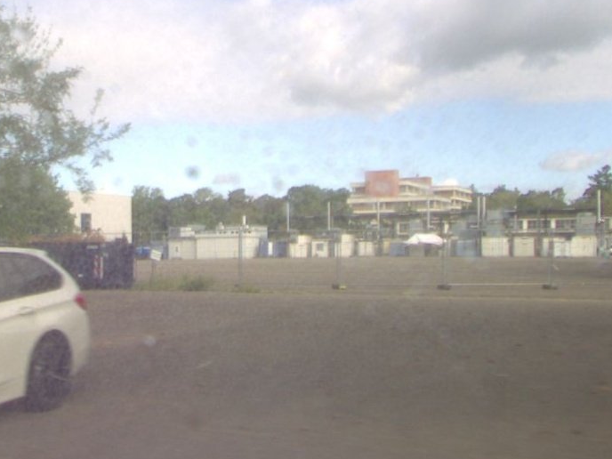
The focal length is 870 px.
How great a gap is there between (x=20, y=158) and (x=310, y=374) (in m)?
12.3

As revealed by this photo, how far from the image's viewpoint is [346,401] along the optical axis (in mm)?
7841

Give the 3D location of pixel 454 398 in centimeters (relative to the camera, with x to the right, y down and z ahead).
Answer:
(123, 142, 801)

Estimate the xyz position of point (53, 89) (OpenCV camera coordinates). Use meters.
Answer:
(-5.54, -2.99, 18.65)

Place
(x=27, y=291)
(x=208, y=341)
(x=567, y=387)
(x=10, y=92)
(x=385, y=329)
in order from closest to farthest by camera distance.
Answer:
1. (x=27, y=291)
2. (x=567, y=387)
3. (x=208, y=341)
4. (x=385, y=329)
5. (x=10, y=92)

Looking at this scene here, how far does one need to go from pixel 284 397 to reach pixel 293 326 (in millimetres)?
5630

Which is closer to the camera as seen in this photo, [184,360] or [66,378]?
[66,378]

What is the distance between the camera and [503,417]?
729 cm

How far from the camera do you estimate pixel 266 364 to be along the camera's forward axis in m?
9.81

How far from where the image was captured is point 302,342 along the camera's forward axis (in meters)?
11.6

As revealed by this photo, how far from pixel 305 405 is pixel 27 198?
47.2 ft

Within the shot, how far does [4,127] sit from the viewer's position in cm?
1822

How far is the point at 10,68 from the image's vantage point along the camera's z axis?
18.7m

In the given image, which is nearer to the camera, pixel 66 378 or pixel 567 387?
pixel 66 378

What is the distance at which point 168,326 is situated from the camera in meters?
13.4

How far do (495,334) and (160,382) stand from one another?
5.35 metres

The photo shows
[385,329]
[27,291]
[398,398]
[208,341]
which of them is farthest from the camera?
[385,329]

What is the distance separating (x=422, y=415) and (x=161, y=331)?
6200 millimetres

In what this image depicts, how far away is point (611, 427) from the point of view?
281 inches

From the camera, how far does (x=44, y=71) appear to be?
22089 mm

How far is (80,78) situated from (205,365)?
36.6 ft

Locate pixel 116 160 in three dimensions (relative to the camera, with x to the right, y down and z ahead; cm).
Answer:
(-390, -137, 1771)
